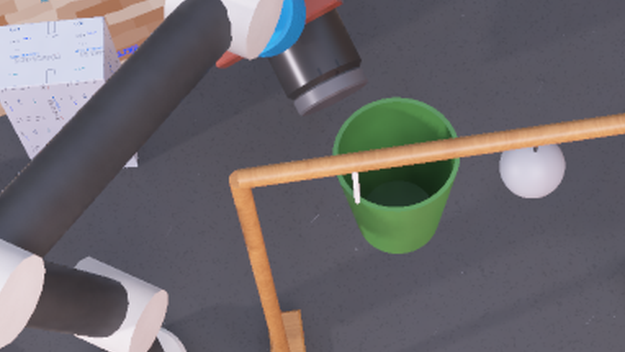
distance from camera to the cup near [401, 180]?
Answer:
107 centimetres.
Where along the depth axis is the ball near [532, 171], counting from the camera?
Answer:
93 centimetres.
Please estimate how far the spot at [550, 112] lies from the cup near [401, 180].
Answer:
39 centimetres.
Can you measure the ball near [532, 171] to the spot at [79, 207]?
Answer:
29 centimetres.
What's the depth of the spot at [79, 207] in this frame?
Answer:
97 centimetres.
Estimate depth: the spot at [107, 154].
Answer:
99 centimetres.
Let me check the distance from the spot at [41, 113] to the spot at [462, 63].
Answer:
40 centimetres.
How far would I have to move to get from the spot at [107, 154] to the spot at [4, 102] in a straight line?
Answer:
35 centimetres.
